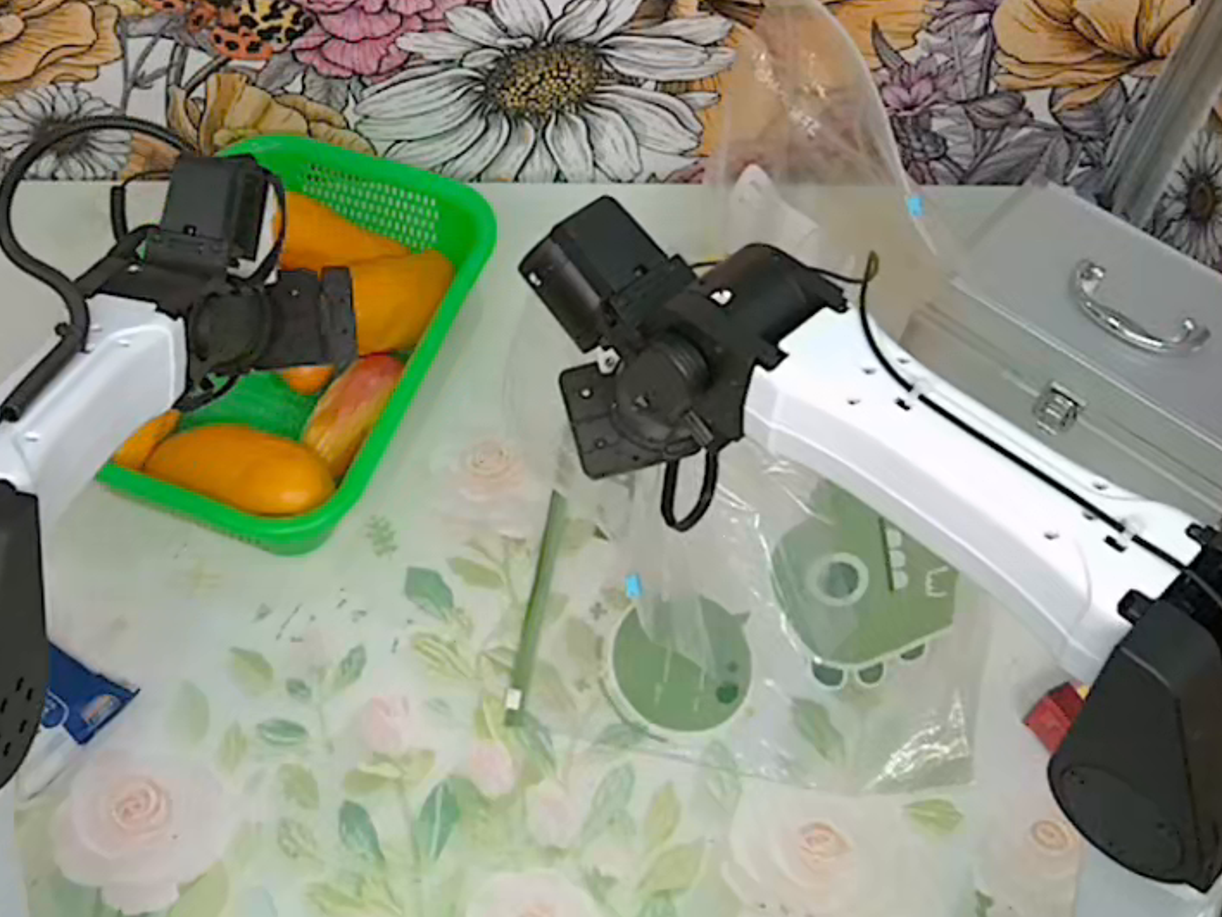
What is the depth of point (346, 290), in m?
0.909
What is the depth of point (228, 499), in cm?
95.4
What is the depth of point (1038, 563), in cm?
50.5
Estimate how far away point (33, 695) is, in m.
0.558
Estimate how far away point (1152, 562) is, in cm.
49.1
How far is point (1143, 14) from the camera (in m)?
1.134
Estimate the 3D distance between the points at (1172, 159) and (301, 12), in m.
0.808
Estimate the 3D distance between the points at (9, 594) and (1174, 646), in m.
0.435
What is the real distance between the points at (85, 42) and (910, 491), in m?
0.843
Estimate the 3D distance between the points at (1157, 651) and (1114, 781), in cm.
7.2
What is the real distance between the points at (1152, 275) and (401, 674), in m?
0.627
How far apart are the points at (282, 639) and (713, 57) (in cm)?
61.6
